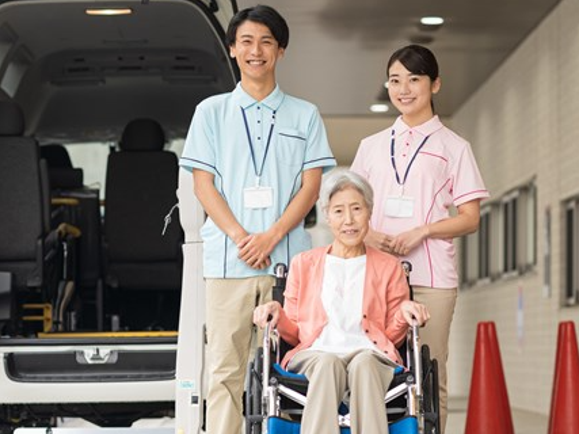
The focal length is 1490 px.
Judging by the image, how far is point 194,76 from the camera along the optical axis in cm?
709

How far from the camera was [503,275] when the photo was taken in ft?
48.8

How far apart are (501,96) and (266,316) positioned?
1070 cm

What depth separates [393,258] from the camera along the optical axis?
4656 mm

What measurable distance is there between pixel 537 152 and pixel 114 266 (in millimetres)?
7014

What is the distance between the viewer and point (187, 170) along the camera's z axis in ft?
16.3

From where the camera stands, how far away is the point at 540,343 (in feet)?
40.5

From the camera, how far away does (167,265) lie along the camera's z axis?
6.46 meters

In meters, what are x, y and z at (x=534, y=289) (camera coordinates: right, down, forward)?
(2.10, 0.62, 12.73)

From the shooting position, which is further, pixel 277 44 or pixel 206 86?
pixel 206 86

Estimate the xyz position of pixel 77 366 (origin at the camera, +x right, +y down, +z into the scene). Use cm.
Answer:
(-77, 55, 542)

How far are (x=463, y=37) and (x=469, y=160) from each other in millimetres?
8537

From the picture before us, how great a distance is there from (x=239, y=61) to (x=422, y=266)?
905mm

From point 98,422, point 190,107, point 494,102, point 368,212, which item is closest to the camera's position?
point 368,212

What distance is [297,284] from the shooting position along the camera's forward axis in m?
4.60

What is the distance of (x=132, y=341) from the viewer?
17.5 ft

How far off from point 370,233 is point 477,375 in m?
3.16

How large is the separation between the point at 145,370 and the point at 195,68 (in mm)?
2091

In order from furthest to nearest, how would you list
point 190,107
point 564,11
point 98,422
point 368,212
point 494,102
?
point 494,102 > point 564,11 > point 190,107 > point 98,422 > point 368,212

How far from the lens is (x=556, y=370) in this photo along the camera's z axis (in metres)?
8.10

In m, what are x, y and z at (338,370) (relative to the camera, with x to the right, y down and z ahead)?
(0.14, 0.44, 4.27)

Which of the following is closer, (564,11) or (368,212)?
(368,212)
